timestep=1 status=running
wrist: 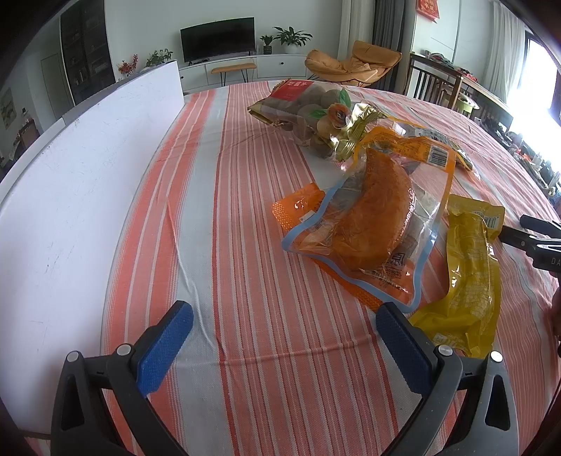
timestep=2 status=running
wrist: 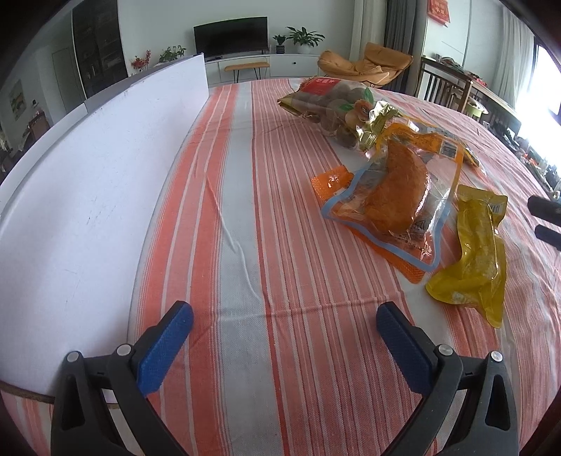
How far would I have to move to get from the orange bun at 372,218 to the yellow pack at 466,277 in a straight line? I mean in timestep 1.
8.5 centimetres
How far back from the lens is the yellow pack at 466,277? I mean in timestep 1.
10.9 centimetres
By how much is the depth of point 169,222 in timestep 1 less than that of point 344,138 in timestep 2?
5.0 centimetres
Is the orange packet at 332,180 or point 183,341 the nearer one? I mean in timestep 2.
point 183,341
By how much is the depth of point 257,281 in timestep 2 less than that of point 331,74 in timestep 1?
122.5 centimetres
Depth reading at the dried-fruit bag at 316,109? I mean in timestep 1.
16.8 centimetres
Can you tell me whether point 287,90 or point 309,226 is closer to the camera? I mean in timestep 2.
point 309,226
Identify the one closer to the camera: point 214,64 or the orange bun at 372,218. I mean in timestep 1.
the orange bun at 372,218
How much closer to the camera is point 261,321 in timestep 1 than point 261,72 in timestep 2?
184.0 centimetres
